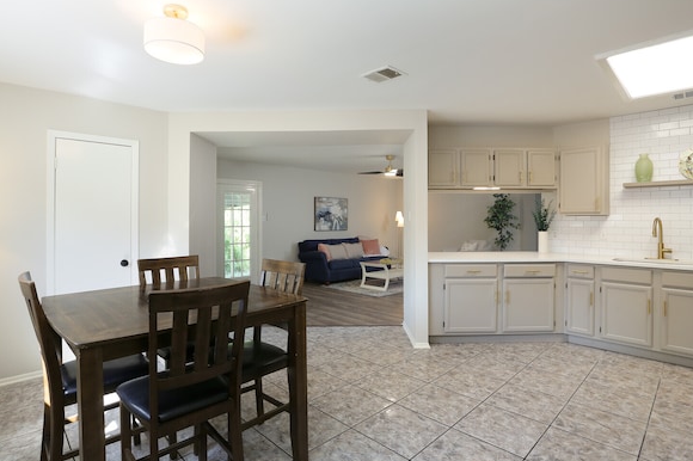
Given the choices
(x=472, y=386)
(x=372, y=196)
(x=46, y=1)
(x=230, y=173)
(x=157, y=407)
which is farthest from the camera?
(x=372, y=196)

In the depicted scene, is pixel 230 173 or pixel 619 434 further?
pixel 230 173

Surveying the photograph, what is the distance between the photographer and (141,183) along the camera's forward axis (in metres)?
3.45

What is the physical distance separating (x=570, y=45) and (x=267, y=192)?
580cm

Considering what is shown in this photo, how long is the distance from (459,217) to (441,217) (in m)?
0.35

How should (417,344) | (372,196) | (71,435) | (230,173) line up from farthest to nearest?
1. (372,196)
2. (230,173)
3. (417,344)
4. (71,435)

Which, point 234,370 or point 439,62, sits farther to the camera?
point 439,62

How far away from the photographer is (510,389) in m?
2.79

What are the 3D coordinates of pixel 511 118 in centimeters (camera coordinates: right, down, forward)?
(176, -119, 397)

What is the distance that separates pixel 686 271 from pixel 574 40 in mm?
2238

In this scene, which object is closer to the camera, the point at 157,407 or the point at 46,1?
the point at 157,407

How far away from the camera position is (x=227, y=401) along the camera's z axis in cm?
164

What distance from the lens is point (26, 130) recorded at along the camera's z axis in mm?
2910

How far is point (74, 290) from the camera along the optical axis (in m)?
3.12

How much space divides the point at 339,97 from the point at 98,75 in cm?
187

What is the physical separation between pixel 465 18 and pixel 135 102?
2.84 m

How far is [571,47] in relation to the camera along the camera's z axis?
7.81 ft

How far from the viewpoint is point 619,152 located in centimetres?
391

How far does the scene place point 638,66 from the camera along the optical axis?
112 inches

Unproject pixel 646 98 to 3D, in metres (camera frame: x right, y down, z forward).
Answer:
(2.68, -1.18, 3.35)

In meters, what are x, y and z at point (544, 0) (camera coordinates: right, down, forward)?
(0.99, -1.16, 1.87)

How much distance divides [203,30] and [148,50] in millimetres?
422

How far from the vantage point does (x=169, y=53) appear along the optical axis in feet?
6.05
